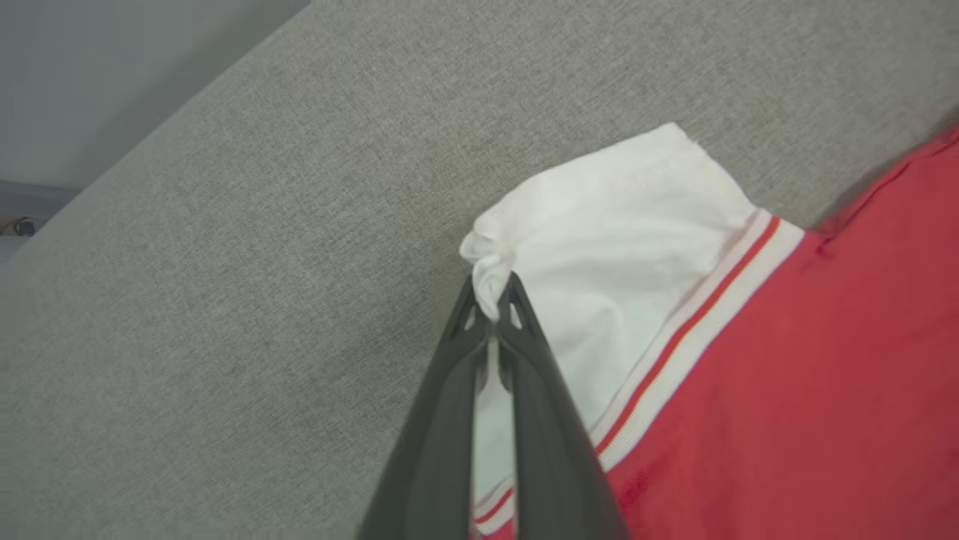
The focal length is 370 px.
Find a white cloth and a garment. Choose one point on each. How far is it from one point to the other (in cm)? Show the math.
White cloth: at (617, 227), depth ≈ 12.7 cm
Garment: at (754, 334), depth ≈ 12.6 cm
Offset across the image ≈ 6.2 cm
Depth offset = 12.7 - 12.6 = 0.1 cm
Distance = sqrt(offset across the image^2 + depth offset^2) = sqrt(6.2^2 + 0.1^2) = 6.2 cm
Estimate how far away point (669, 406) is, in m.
0.127
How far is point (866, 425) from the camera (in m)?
0.126
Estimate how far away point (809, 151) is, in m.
0.124
